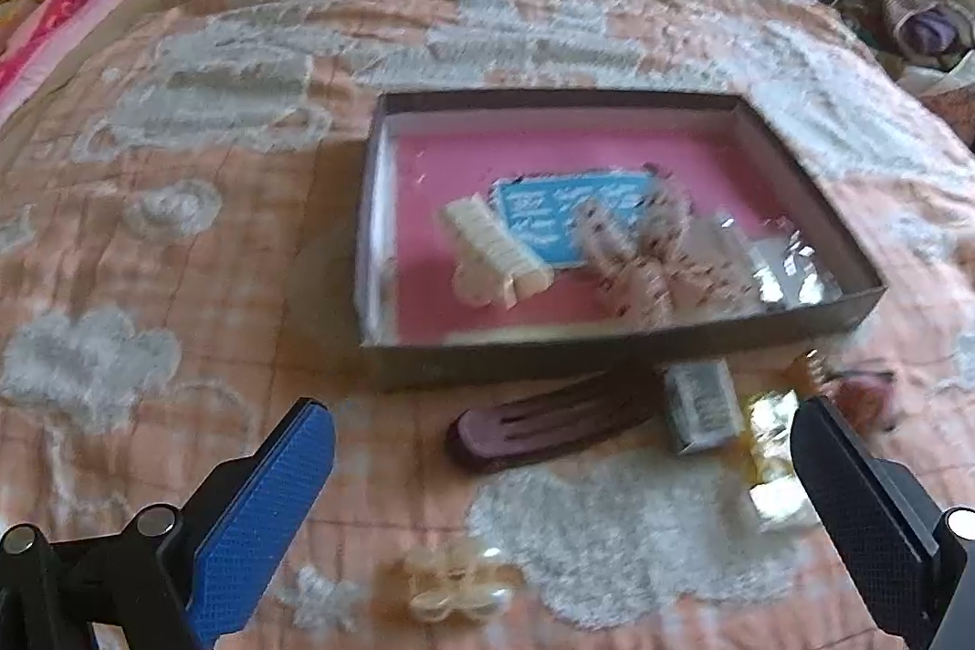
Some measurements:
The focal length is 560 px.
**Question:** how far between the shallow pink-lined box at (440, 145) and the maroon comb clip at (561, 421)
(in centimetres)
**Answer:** 23.6

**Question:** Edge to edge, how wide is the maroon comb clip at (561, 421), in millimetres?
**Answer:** 31

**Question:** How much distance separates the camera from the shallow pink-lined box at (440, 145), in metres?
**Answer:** 0.409

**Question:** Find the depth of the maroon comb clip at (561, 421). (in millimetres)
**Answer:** 261

